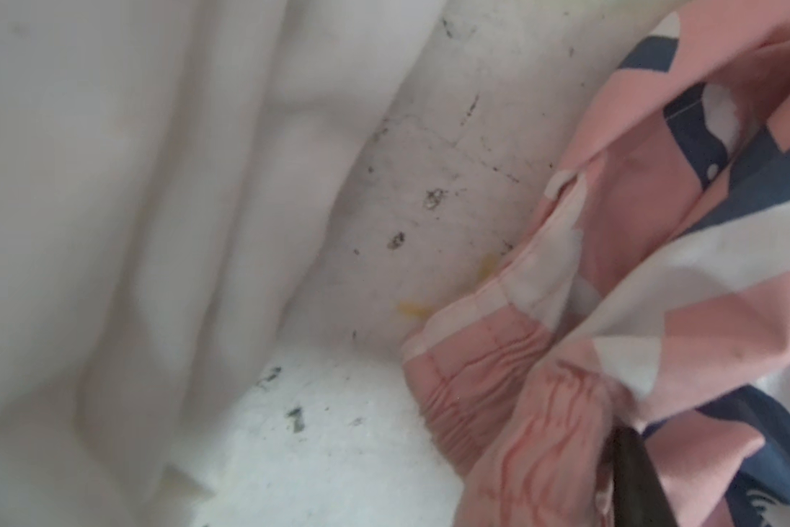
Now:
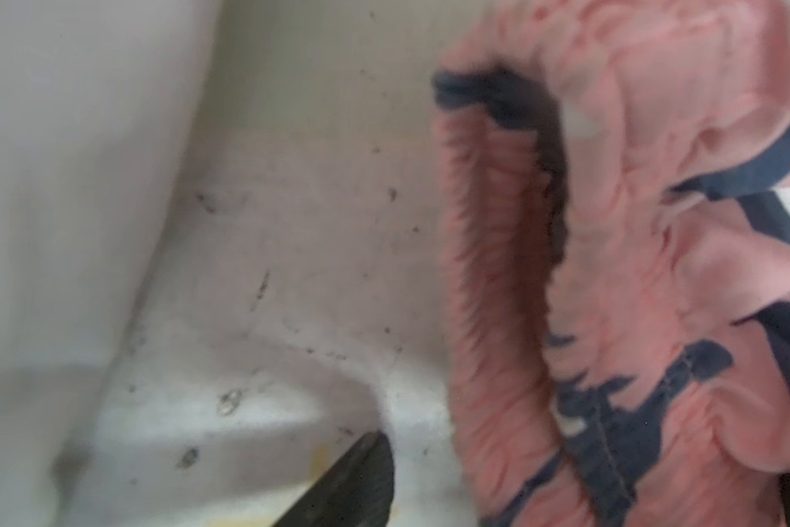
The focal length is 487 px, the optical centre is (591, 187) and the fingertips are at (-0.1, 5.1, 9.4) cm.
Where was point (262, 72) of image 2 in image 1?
out of view
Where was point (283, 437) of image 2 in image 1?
[464, 240]
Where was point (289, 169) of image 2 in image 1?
[506, 14]
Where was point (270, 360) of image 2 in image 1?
[467, 170]
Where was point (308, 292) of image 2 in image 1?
[502, 119]
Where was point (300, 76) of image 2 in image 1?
out of view
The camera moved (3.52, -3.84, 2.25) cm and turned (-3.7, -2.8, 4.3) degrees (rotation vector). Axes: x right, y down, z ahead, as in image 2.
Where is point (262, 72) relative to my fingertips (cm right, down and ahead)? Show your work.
In image 1: out of view, so can't triangulate
Estimated depth ≈ 7.9 cm
Right of the camera ≈ -5.3 cm
Down from the camera ≈ -1.7 cm
From the fingertips = (right, down, depth) - fingertips = (-5.3, -1.7, 7.9) - (-0.1, 5.1, 9.4) = (-5.2, -6.8, -1.5) cm
Between the fingers? no
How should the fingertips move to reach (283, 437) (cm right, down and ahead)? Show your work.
In image 1: (464, 240)
Lens distortion: small
Without the rotation = (464, 240) rotated by (3.7, 2.8, -4.3) degrees = (493, 216)
Shift in y = 216 - 437 = -221 px
Pixels from centre = 216 - 187 = 29 px
Depth = (focal length × move down - pixels from centre × move ahead) / shift = (487 × (-3.84) - 29 × 2.25) / (-221) = (-1870.08 - 65.25) / (-221) = -1935.33 / (-221) = 8.8 cm
Right of the camera ≈ -5.5 cm
Down from the camera ≈ 4.2 cm
From the fingertips = (right, down, depth) - fingertips = (-5.5, 4.2, 8.8) - (-0.1, 5.1, 9.4) = (-5.4, -0.9, -0.6) cm
Between the fingers? no
